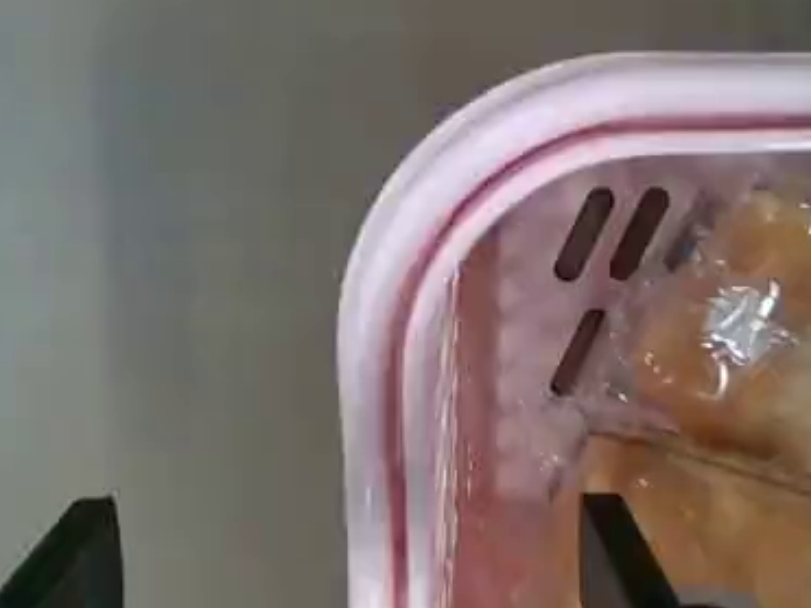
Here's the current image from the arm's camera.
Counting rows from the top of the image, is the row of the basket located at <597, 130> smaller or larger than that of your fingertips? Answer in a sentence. The row number is smaller for the basket located at <597, 130>.
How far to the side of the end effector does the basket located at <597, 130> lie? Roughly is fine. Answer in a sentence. To be in line with the basket located at <597, 130>, the fingertips should slide 0.04 metres right.
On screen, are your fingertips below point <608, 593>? No.
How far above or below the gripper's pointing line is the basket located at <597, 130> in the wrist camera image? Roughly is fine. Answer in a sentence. Measured in the wrist cam image, the basket located at <597, 130>'s vertical distance from the end effector's aim line is 0.07 metres up.
